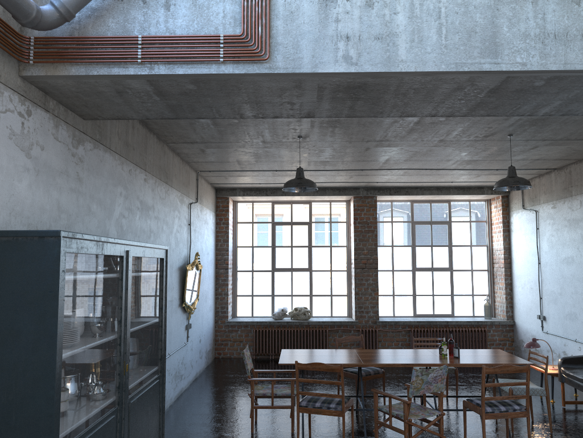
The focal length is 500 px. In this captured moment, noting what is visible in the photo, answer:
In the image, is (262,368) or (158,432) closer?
(158,432)

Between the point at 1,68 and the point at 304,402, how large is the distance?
177 inches

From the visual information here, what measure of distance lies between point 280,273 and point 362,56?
9.33 metres

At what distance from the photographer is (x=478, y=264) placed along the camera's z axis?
12402mm

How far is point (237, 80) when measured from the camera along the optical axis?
3.65m

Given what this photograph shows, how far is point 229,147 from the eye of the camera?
778cm

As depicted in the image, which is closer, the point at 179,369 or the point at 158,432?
the point at 158,432

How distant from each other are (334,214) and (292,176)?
2640mm

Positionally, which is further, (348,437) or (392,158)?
(392,158)

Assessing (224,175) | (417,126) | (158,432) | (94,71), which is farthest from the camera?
(224,175)

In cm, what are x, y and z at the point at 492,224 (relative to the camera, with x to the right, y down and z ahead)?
(491, 13, 1234)

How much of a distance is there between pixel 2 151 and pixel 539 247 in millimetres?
9818

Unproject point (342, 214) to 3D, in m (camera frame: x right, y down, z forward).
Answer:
(1.27, -0.11, 12.58)

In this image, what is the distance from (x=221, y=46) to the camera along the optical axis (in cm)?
352

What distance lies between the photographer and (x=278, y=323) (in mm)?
11505

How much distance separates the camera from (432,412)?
559 centimetres

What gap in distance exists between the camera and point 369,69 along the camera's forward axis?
11.5 ft

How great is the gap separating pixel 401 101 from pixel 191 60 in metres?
1.72

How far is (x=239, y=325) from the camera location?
1161 cm

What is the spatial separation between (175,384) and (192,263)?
198 cm

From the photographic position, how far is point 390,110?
439 centimetres

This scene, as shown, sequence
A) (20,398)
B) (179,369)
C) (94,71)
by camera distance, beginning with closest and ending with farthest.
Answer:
1. (20,398)
2. (94,71)
3. (179,369)

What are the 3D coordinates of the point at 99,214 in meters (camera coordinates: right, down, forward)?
(-1.89, -0.04, 4.99)
